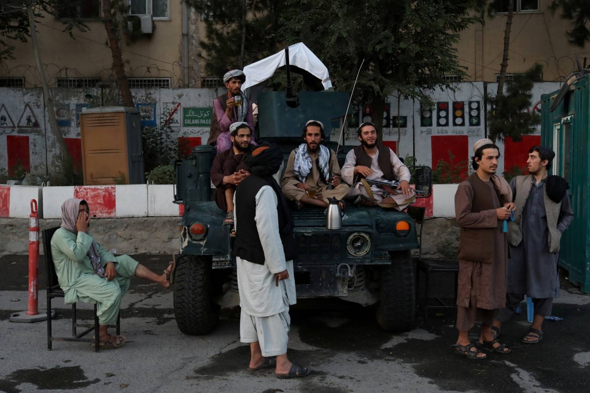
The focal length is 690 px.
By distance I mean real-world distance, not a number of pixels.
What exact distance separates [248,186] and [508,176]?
28.4 ft

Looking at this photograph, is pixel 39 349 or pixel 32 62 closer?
pixel 39 349

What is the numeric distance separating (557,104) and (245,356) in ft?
17.4

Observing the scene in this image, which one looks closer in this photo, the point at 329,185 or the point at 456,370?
the point at 456,370

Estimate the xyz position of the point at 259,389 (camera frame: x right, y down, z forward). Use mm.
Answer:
(-258, 1386, 5007)

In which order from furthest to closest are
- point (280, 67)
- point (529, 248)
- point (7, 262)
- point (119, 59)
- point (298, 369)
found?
point (119, 59)
point (7, 262)
point (280, 67)
point (529, 248)
point (298, 369)

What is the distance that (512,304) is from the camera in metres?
6.39

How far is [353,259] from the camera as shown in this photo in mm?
5912

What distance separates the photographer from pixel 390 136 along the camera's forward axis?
15593mm

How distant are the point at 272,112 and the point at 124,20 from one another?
35.1 ft

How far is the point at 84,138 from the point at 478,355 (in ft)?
33.5

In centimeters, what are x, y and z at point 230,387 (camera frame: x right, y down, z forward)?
(-47, 138, 506)

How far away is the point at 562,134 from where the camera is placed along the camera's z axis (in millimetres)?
8954

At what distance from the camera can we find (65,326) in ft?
22.6

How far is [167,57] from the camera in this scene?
1712cm

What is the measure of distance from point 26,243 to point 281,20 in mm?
6160

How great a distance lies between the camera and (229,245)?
5948 millimetres

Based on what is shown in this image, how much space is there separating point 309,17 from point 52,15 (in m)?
7.54

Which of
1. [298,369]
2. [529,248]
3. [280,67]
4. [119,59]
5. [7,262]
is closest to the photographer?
[298,369]

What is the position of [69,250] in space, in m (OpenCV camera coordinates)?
(-1.87, 0.45, 5.79)

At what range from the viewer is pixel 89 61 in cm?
1710

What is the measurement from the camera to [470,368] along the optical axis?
544cm
